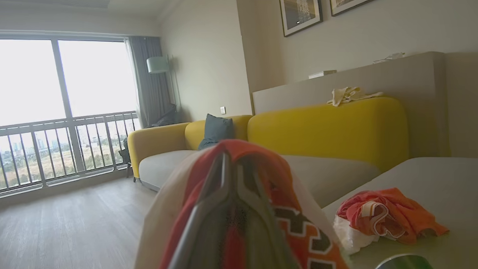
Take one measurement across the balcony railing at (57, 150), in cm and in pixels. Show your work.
Actual size ≈ 76.2 cm
Opposite edges: (53, 120), (62, 179)
Size in the image = √((62 - 53)² + (179 - 120)²) = 60 px
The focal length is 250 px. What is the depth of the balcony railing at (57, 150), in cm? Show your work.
Distance = focal length × actual size / size in the image = 250 × 76.2 / 60 = 317.5 cm
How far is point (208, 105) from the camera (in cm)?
304.1
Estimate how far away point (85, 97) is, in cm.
333.3
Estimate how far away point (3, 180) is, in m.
2.80
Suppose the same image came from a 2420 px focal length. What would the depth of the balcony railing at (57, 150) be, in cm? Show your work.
Distance = focal length × actual size / size in the image = 2420 × 76.2 / 60 = 3073.4 cm
